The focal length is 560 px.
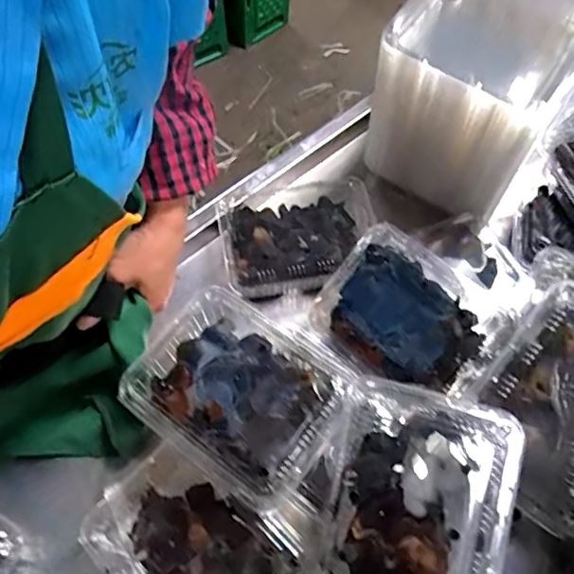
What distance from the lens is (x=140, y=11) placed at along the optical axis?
271 mm

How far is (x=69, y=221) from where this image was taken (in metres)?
0.292

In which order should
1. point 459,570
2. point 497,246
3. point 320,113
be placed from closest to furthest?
1. point 459,570
2. point 497,246
3. point 320,113

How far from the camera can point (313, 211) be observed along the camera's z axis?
655 mm

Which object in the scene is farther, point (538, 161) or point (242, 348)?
point (538, 161)

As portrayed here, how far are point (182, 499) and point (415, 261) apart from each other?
314 millimetres

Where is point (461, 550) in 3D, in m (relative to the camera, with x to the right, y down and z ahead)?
(0.120, 0.182, 0.387)

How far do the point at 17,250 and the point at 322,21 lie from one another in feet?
6.464

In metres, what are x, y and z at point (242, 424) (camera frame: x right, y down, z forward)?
(-0.037, 0.115, 0.470)

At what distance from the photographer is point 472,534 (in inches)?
15.28

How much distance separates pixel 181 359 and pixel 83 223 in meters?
0.235

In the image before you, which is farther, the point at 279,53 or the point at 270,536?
the point at 279,53

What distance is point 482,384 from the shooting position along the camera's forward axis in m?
0.470

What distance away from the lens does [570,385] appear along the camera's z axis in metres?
0.477

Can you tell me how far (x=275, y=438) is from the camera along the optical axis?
1.520ft

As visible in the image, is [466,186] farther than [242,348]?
Yes

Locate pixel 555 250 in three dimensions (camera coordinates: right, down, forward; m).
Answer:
(0.250, -0.034, 0.522)

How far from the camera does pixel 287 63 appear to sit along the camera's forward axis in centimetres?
192.6

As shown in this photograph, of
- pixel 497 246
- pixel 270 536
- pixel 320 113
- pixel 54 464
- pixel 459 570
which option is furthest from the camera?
pixel 320 113

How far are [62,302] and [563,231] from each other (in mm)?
537

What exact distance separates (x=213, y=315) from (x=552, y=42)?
429 mm

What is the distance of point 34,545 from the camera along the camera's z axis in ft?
1.729

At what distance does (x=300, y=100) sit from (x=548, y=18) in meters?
1.330
